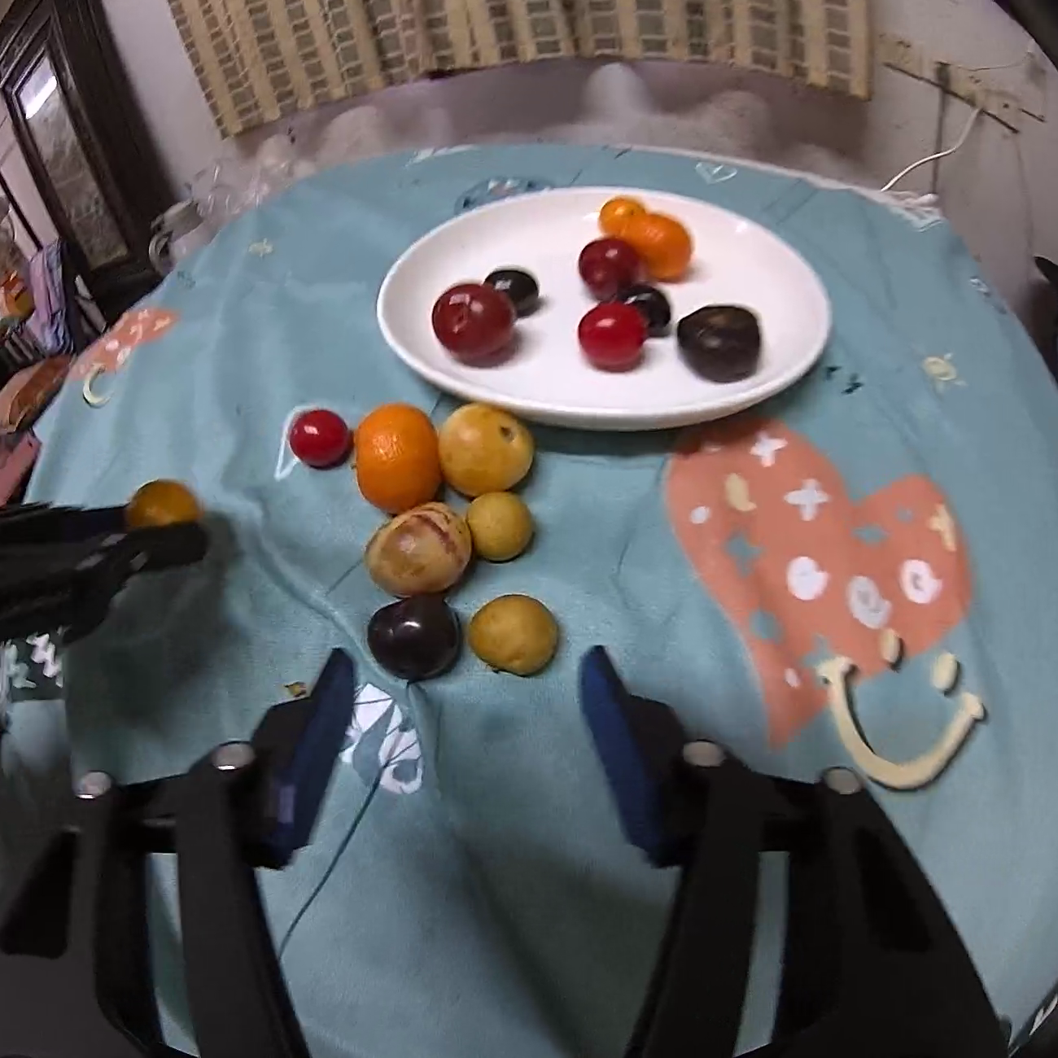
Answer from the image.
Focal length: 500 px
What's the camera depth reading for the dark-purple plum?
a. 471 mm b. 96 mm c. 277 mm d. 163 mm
d. 163 mm
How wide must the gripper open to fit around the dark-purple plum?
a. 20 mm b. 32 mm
b. 32 mm
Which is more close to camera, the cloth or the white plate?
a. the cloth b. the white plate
a. the cloth
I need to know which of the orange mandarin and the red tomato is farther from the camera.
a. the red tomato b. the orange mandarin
a. the red tomato
